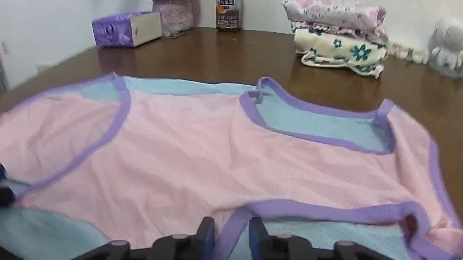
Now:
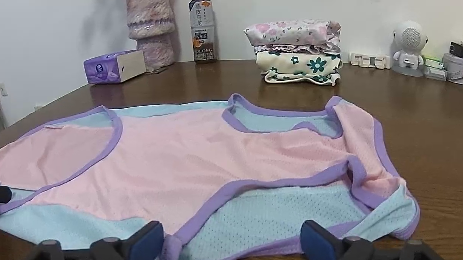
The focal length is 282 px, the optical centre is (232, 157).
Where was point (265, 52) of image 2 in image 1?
[304, 29]
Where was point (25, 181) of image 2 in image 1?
[18, 168]
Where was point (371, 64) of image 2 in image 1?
[408, 56]
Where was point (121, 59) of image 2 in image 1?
[135, 21]
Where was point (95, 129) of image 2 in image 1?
[102, 104]
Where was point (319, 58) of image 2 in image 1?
[364, 45]
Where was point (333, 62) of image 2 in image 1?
[379, 52]
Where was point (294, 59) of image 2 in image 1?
[337, 43]
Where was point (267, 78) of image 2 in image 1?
[304, 60]
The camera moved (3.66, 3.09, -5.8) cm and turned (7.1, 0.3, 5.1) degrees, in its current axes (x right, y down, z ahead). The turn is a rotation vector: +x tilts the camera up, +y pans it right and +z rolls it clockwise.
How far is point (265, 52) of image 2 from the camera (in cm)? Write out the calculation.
Match in image 1: (304, 29)
Lens distortion: too large to triangulate
Estimated depth ≈ 49.4 cm
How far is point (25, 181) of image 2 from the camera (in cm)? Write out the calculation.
Match in image 1: (18, 168)
Lens distortion: too large to triangulate
Estimated depth ≈ 26.8 cm
